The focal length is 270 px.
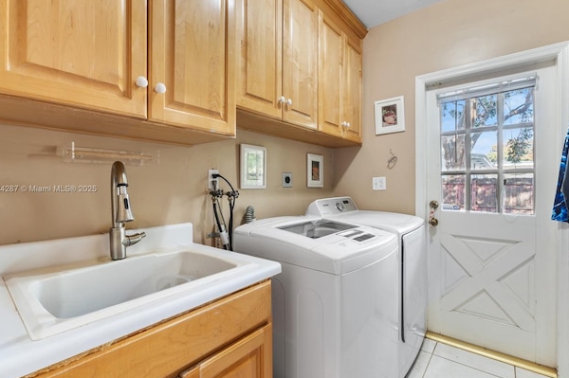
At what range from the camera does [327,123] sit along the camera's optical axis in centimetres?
186

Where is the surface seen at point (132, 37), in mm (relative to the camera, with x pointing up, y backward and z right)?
(469, -815, -471)

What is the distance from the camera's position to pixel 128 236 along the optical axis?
3.38 feet

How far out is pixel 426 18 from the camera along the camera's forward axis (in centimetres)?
208

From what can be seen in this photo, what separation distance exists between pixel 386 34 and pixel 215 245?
85.4 inches

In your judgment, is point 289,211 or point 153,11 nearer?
point 153,11

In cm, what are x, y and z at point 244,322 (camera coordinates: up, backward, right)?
(-44, -87, -13)

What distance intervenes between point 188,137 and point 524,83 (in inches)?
85.2

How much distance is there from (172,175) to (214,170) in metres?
0.25

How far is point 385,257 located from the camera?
1.27 m

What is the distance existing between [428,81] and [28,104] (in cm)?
233

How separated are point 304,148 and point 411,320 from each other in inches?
54.9

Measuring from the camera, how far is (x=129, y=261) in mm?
1031

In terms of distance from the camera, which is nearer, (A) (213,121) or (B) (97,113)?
(B) (97,113)

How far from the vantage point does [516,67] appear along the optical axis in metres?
1.81

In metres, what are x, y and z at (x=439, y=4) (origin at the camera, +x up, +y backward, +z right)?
(1.38, -2.02, 1.16)

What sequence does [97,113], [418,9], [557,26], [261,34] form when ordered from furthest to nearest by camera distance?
[418,9] → [557,26] → [261,34] → [97,113]

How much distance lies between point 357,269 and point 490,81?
1.77 metres

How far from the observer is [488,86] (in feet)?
6.31

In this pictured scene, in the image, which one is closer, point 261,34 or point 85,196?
point 85,196

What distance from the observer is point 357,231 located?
4.61 feet

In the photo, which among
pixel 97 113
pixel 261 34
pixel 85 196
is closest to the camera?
pixel 97 113

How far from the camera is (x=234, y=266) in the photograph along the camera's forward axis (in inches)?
38.7
